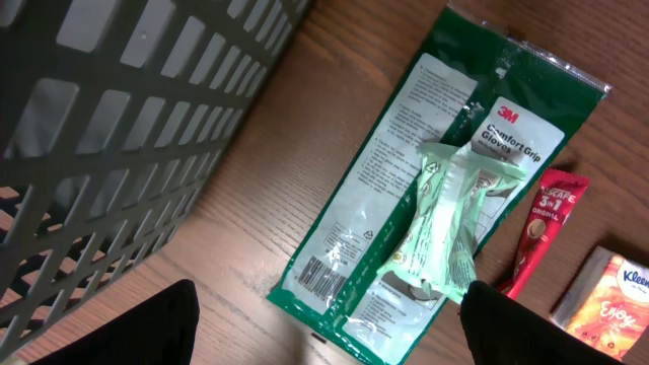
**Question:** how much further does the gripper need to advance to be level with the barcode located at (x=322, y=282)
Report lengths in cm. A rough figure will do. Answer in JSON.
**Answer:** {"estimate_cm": 15}

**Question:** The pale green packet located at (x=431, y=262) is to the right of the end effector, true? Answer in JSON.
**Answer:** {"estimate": true}

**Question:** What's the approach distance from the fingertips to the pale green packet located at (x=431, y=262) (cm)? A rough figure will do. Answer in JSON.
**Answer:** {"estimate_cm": 12}

